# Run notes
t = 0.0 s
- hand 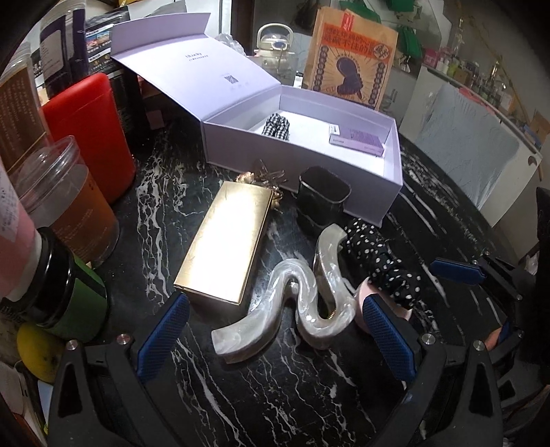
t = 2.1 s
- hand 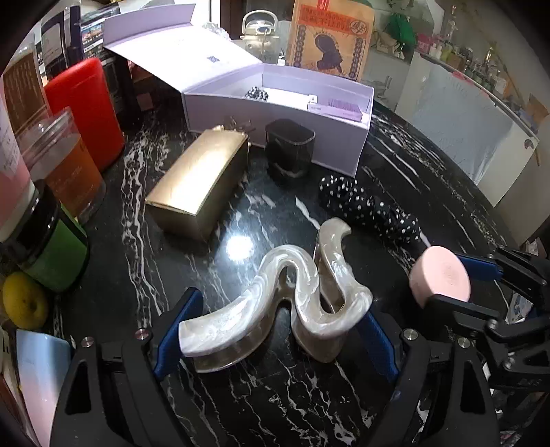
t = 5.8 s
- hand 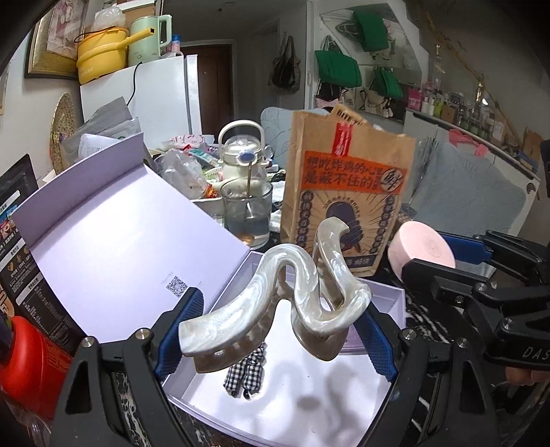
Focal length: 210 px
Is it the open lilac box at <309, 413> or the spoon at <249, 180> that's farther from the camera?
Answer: The more distant is the spoon.
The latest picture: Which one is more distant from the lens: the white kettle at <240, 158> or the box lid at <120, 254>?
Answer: The farther one is the white kettle.
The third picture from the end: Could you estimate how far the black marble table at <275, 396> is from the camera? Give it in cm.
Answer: 11.3 centimetres or so.
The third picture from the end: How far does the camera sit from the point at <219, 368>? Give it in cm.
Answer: 12.2 centimetres from the camera.
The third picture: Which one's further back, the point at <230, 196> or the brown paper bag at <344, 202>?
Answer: The point at <230, 196>.
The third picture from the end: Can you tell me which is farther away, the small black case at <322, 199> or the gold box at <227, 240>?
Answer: The small black case.
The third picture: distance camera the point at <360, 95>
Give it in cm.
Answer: Approximately 176.7 centimetres.
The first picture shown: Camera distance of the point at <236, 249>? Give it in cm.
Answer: It's roughly 13.8 centimetres from the lens.
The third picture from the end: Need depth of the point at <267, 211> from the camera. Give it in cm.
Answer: The camera is 16.2 centimetres from the point at <267, 211>.
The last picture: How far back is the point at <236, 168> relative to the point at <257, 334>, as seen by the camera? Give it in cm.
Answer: By about 29.6 centimetres.
